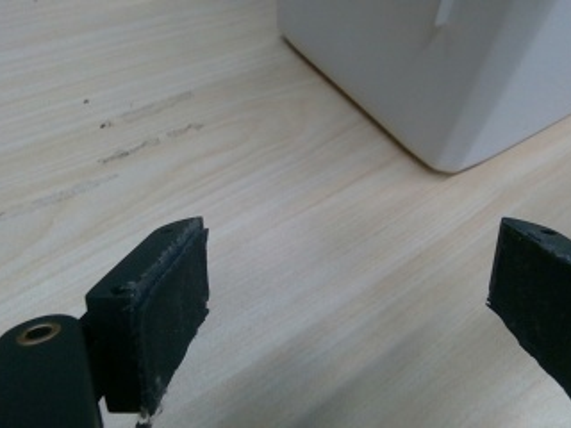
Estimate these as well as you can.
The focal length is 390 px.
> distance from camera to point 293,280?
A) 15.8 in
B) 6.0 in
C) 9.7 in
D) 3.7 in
B) 6.0 in
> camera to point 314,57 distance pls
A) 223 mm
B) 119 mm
A) 223 mm
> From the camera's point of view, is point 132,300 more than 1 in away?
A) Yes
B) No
A) Yes
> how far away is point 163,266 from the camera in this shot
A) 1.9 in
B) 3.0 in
B) 3.0 in
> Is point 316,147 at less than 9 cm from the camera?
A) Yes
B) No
B) No
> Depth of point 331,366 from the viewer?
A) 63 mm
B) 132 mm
B) 132 mm
